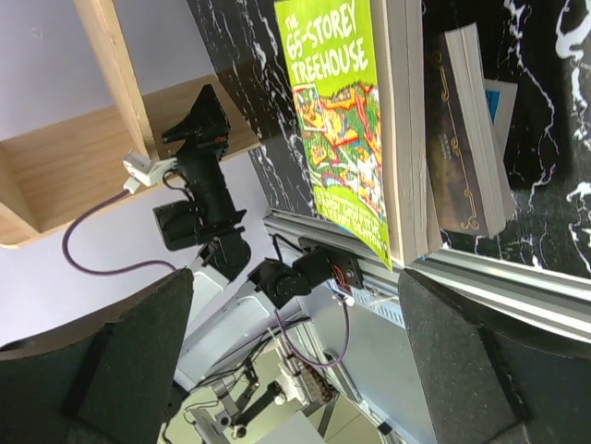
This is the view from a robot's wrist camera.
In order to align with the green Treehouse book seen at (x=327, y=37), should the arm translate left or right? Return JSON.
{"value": "right"}
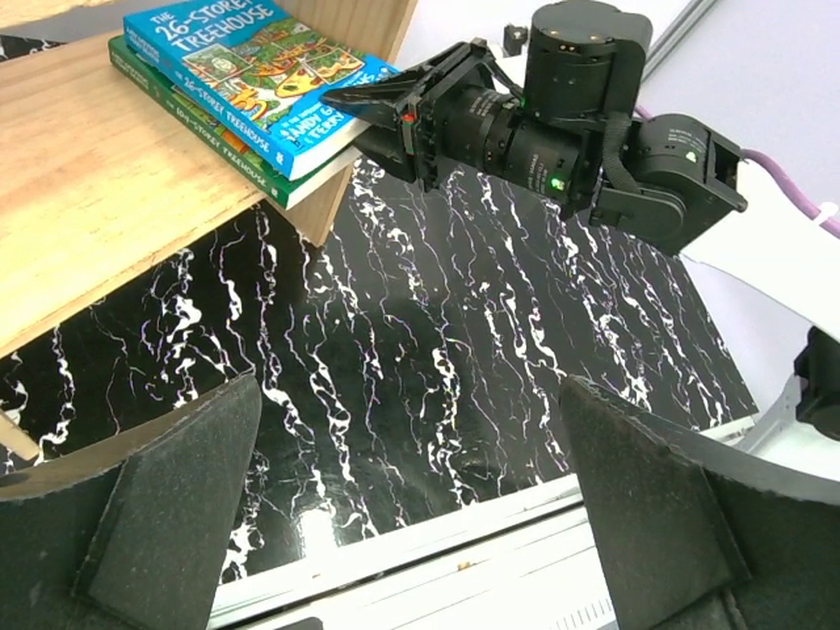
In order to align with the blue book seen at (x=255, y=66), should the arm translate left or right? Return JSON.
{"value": "left"}
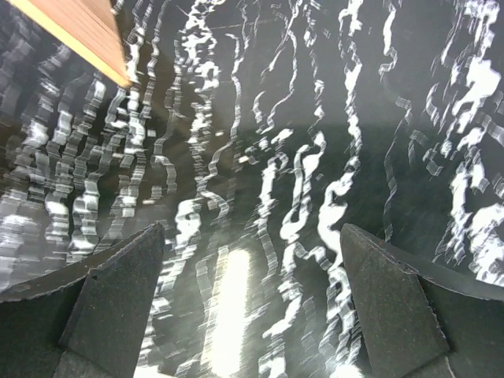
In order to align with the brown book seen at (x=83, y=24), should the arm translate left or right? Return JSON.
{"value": "left"}
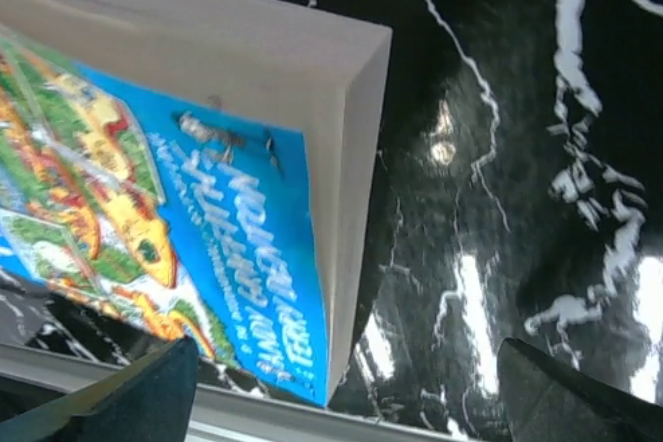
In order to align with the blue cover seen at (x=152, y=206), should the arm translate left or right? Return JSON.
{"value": "left"}
